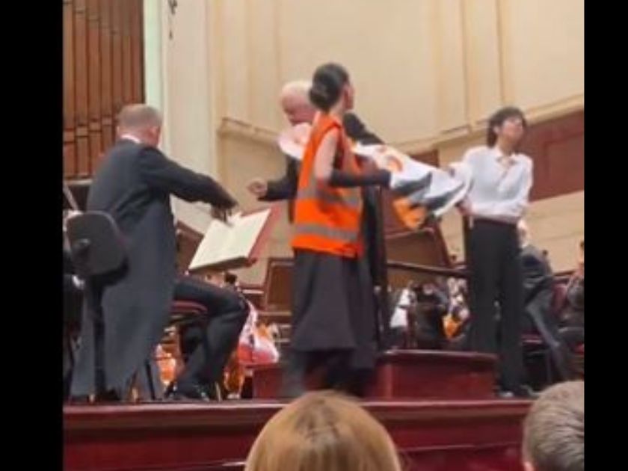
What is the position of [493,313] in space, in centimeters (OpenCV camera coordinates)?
(60, 26, 821)

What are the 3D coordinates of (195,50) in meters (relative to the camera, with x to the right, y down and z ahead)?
(-0.37, -0.57, 7.69)

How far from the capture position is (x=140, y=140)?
6.97 m

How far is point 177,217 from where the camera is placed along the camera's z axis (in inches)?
290

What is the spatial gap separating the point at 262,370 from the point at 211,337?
0.50 meters

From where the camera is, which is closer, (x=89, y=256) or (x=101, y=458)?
(x=101, y=458)

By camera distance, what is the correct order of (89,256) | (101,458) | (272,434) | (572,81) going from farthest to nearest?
(572,81) → (89,256) → (101,458) → (272,434)

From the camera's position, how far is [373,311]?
729 centimetres

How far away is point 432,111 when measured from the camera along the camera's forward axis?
870cm

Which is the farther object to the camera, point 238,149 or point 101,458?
point 238,149

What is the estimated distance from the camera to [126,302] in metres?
6.59

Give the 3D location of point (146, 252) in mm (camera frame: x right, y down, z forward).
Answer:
(-453, 46, 6718)

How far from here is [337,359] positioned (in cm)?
706

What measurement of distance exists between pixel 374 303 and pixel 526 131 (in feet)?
4.73

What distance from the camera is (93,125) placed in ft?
23.8

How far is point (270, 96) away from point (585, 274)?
616cm

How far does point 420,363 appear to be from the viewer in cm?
726

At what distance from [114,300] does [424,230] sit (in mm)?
1789

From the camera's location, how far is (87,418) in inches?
194

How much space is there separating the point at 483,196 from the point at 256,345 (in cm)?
105

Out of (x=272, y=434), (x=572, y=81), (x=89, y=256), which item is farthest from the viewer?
(x=572, y=81)

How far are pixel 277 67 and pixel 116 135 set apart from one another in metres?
0.81
